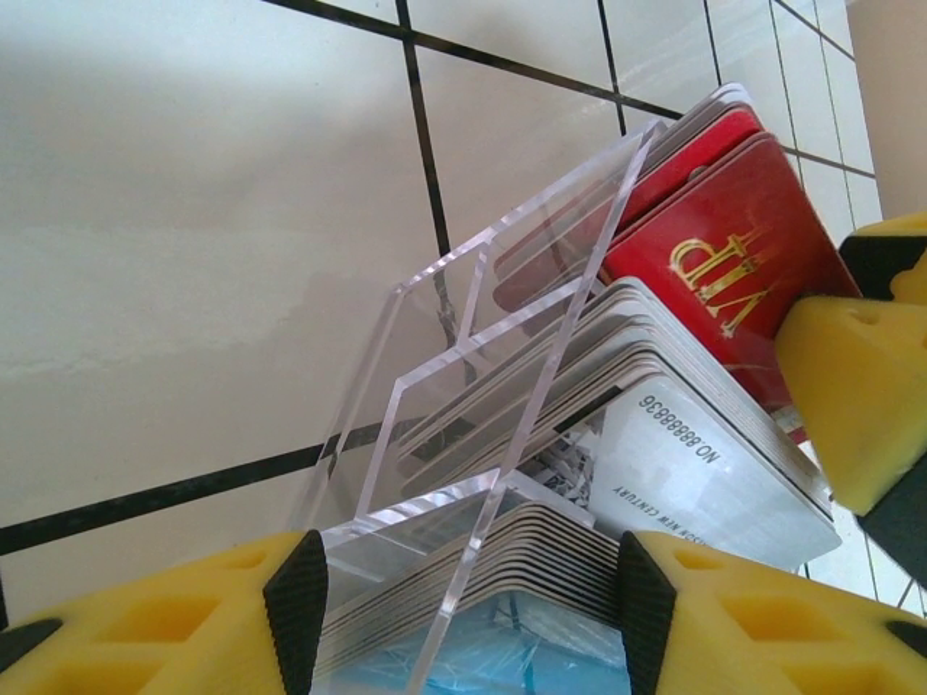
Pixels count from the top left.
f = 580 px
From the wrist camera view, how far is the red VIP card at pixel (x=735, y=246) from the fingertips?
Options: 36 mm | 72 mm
72 mm
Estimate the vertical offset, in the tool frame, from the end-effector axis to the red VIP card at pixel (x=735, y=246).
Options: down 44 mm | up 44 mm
up 44 mm
